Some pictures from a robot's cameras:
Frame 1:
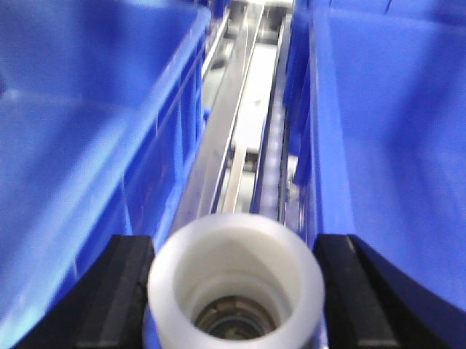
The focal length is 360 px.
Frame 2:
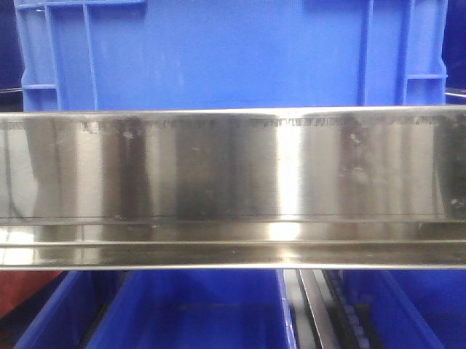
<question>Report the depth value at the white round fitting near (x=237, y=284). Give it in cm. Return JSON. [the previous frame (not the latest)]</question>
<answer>{"answer_cm": 11.0}</answer>
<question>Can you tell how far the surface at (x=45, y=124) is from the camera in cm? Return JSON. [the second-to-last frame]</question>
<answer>{"answer_cm": 49.0}</answer>
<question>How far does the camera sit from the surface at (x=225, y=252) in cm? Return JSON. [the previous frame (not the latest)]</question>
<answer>{"answer_cm": 10.6}</answer>
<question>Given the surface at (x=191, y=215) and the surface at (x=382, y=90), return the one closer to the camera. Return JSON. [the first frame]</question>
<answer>{"answer": "surface at (x=191, y=215)"}</answer>
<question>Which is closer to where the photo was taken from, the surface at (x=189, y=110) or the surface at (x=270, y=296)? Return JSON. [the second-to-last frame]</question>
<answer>{"answer": "surface at (x=270, y=296)"}</answer>
